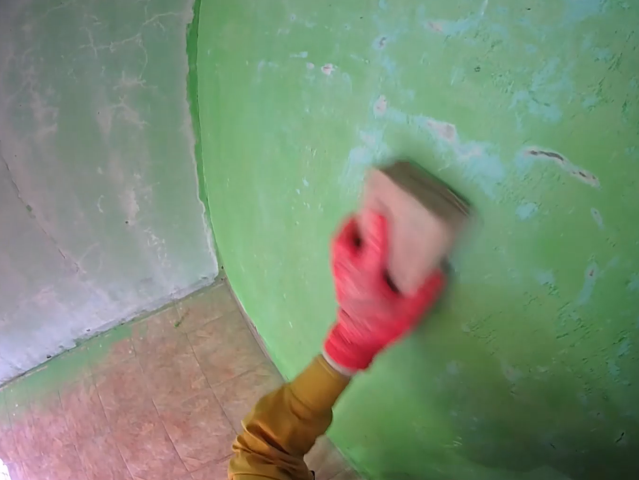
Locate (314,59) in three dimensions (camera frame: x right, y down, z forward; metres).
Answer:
(-0.014, -0.236, 0.328)

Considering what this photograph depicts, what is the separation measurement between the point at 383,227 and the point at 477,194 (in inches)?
3.58

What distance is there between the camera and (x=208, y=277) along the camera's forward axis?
1.836 metres

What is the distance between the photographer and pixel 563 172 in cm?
14.0

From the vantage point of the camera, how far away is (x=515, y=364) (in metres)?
0.222

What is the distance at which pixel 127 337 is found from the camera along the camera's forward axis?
1.599m

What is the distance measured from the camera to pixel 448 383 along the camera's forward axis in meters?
0.324

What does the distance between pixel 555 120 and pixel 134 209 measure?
1.480 metres

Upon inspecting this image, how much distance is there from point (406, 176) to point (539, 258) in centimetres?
13.3

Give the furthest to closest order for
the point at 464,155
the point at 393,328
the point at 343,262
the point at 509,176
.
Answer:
the point at 343,262
the point at 393,328
the point at 464,155
the point at 509,176

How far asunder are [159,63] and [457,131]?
106.1 cm

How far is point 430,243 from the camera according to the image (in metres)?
0.228

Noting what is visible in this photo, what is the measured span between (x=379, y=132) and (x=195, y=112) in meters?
1.044

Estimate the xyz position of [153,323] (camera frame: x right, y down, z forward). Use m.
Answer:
(-1.143, 0.554, 1.678)

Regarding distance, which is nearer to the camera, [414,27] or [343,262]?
[414,27]

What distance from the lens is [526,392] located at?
21.5 cm

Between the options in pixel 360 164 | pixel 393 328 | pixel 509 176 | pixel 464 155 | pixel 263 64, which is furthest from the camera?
pixel 263 64

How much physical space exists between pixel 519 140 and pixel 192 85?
3.744ft

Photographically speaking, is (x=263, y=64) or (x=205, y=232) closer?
(x=263, y=64)

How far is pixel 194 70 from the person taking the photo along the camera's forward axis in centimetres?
89.0

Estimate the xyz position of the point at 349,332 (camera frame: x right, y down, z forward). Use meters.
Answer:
(0.030, 0.097, 0.290)

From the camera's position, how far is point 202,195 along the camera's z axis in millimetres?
1390

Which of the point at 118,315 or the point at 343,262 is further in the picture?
the point at 118,315
